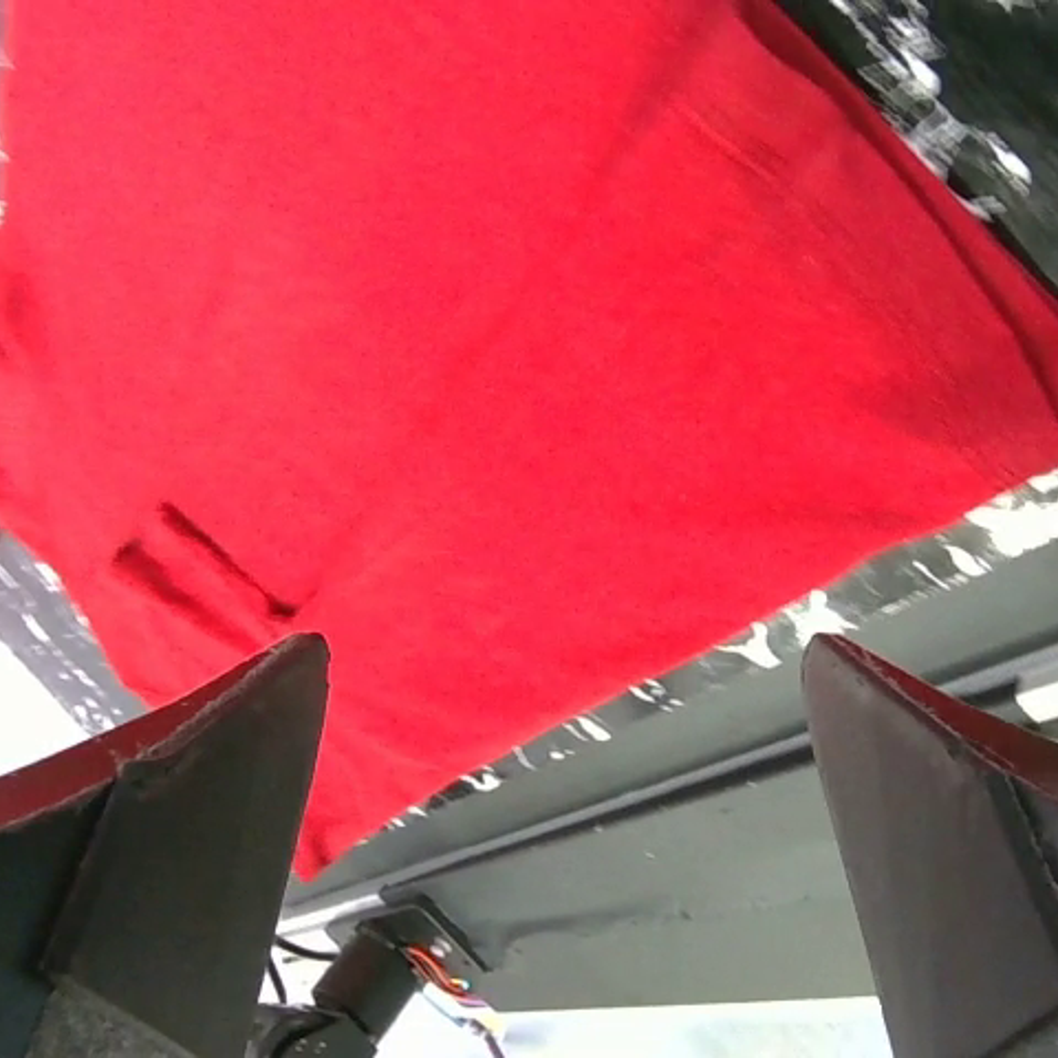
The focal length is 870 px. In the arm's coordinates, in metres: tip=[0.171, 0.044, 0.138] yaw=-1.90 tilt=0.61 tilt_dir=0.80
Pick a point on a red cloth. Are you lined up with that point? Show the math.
Red cloth: at (499, 347)
Where the gripper would land if lowered vertically: (813, 375)
Gap right in the image ≈ -0.107 m
Gap up in the image ≈ -0.014 m (as if seen from straight overhead; perspective puts the point's pixel above the landing spot)
Image right, in the arm's axes = (cos(yaw), sin(yaw)) = (cos(-1.90), sin(-1.90)) = (-0.323, -0.946)
Image up, in the arm's axes = (-sin(yaw), cos(yaw)) = (0.946, -0.323)
Move = gap right × image right + gap up × image up = -0.107 × (-0.323, -0.946) + (-0.014) × (0.946, -0.323) = (0.021, 0.106) m
New position = tip + move = (0.171, 0.044) + (0.021, 0.106) = (0.192, 0.150) m
Length of the move = √(0.021² + 0.106²) = 0.108 m
Lined up (within 0.02 m)? 0.108 ≥ 0.02, so no
